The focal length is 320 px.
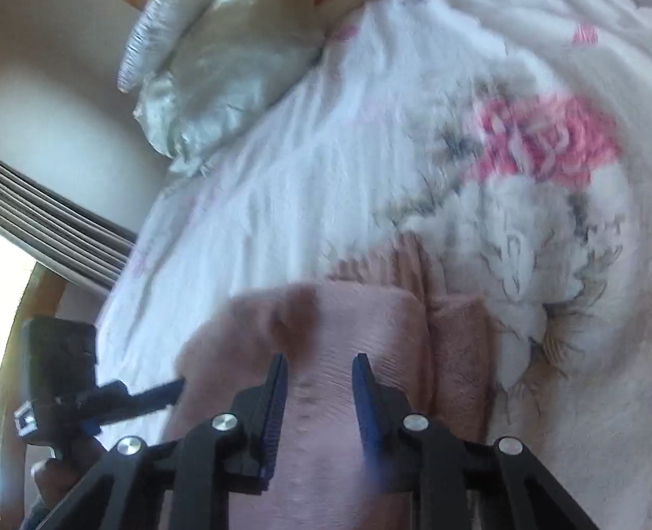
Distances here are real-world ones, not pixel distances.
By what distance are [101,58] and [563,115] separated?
2.371 metres

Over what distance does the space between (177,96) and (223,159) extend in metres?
0.289

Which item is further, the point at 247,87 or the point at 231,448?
the point at 247,87

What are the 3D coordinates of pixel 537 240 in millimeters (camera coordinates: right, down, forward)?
(110, -15, 139)

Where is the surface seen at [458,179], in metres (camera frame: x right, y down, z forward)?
(0.090, -0.059, 0.196)

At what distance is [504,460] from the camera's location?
59 mm

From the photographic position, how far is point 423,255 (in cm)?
19.1

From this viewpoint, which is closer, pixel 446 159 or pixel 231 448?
pixel 231 448

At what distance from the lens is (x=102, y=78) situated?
1479 millimetres

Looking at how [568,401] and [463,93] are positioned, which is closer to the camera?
[568,401]

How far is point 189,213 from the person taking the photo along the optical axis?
0.623 meters

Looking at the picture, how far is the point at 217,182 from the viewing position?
57.4cm

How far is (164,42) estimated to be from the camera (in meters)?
0.624

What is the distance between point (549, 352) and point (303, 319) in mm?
128

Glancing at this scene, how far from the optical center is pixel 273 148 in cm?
46.7

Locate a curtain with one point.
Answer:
[9, 217]

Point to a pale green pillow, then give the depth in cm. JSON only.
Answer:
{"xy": [220, 68], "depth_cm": 60.4}

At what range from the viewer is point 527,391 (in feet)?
0.372

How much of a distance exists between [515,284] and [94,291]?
5.154 feet
